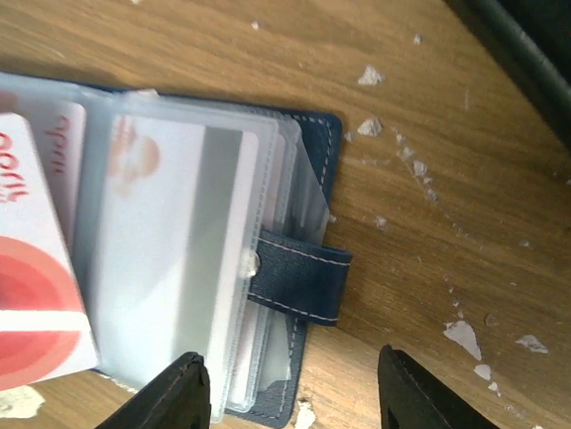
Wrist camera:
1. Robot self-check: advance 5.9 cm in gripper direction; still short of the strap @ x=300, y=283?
no
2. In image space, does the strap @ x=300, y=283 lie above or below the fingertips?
The strap @ x=300, y=283 appears above the fingertips in the camera image.
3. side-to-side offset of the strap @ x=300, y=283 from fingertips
0.2 cm right, approximately.
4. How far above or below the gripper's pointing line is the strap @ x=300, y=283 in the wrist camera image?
Should be 0.9 cm up.
